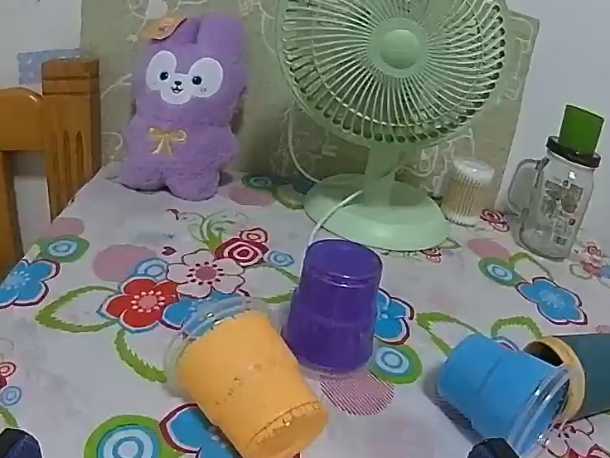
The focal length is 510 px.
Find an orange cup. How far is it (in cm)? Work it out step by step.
Location: (249, 391)
Edge pixels: (207, 417), (286, 345)
Apparent size = √((286 − 207)² + (417 − 345)²) = 107 px
True size ≈ 6.0 cm
Depth = focal length × true size ÷ apparent size = 510 × 6.0 ÷ 107 = 28.6 cm
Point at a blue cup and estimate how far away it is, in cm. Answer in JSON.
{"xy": [501, 387], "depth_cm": 28.1}
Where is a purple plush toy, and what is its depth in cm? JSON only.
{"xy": [182, 107], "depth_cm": 54.3}
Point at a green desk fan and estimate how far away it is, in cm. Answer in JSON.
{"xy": [389, 74], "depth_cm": 40.0}
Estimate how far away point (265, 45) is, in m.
0.592
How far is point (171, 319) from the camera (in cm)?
40.0
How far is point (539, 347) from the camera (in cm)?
33.2
